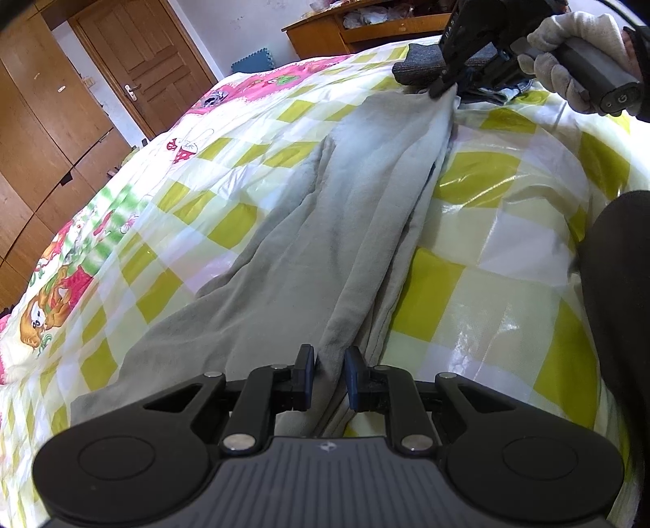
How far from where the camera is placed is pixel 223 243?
0.285 m

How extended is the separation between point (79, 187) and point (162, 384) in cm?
216.2

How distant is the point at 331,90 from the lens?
419 mm

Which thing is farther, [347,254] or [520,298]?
[347,254]

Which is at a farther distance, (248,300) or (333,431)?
(248,300)

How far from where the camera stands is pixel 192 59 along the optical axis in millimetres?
2052

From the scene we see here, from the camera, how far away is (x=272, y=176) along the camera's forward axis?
0.300 meters

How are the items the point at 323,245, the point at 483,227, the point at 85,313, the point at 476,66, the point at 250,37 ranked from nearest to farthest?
the point at 483,227, the point at 323,245, the point at 476,66, the point at 85,313, the point at 250,37

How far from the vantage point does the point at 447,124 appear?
0.218m

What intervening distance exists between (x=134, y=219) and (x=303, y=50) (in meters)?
1.357

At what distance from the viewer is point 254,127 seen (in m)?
0.444

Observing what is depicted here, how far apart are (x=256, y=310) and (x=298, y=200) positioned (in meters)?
0.106

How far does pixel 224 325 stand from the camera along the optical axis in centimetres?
19.3

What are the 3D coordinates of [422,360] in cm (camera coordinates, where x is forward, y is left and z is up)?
(13.2, -4.5, -3.8)

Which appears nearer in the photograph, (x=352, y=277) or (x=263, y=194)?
(x=352, y=277)

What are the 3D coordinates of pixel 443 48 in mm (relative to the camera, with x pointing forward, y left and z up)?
(221, -120, 236)

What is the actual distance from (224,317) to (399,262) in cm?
12.0

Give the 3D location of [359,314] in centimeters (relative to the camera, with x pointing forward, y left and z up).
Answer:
(15.1, -1.7, -1.8)

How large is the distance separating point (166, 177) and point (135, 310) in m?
0.355

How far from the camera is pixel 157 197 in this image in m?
0.466

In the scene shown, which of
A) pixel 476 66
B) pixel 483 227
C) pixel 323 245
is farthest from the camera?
pixel 476 66

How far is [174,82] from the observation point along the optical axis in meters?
2.045

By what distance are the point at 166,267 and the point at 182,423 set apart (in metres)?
0.283
